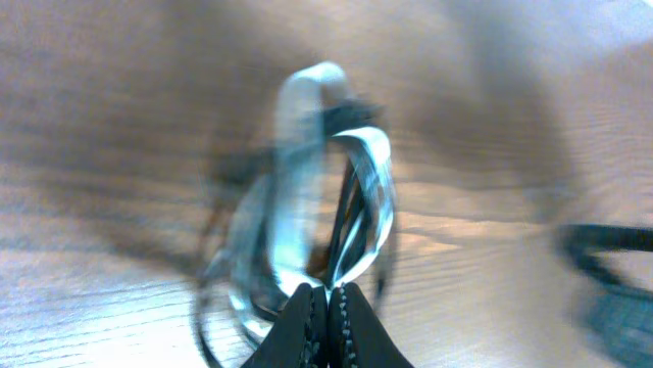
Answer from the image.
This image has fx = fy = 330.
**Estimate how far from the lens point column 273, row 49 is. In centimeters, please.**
Approximately 19.7 centimeters

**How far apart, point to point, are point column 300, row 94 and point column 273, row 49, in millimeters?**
Approximately 30 millimeters

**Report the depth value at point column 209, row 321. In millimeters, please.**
Approximately 170 millimeters

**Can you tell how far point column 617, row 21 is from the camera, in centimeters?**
Approximately 45.1 centimeters

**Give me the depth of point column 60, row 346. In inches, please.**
Approximately 5.5 inches

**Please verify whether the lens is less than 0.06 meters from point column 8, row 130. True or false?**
False

